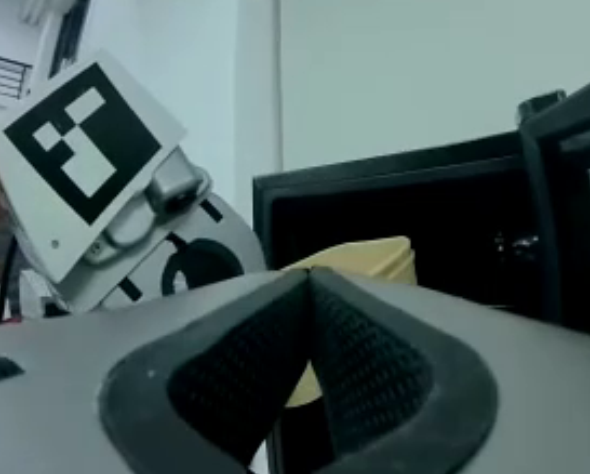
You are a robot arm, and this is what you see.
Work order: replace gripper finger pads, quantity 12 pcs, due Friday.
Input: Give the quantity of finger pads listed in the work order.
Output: 12 pcs
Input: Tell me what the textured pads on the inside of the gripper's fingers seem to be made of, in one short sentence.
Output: They seem to be made of black rubber.
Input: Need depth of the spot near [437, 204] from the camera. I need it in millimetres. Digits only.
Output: 327
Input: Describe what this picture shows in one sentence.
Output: A gripper with dark fingertips is in front of a pale yellow object and a black, box-like opening, with a black-and-white square marker on a device to the left.
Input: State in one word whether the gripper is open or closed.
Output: Closed
